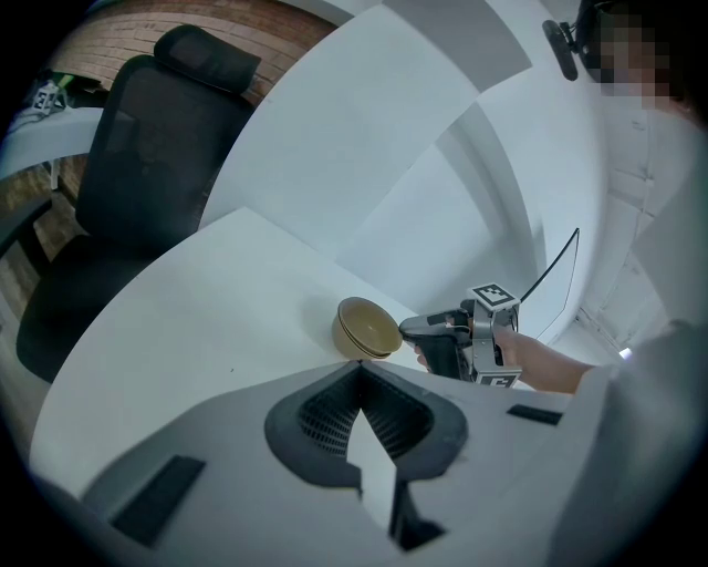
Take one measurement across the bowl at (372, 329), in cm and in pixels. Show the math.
Actual size ≈ 12.3 cm
Opposite edges: (342, 301), (393, 352)
Size in pixels = √((393 - 342)² + (352 - 301)²) = 72 px
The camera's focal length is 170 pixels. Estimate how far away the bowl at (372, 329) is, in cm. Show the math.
Distance = focal length × actual size / size in pixels = 170 × 12.3 / 72 = 29.0 cm
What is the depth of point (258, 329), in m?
0.19
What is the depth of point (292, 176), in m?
0.37
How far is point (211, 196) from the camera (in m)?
0.35
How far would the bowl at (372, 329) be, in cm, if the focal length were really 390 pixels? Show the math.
Distance = focal length × actual size / size in pixels = 390 × 12.3 / 72 = 66.6 cm
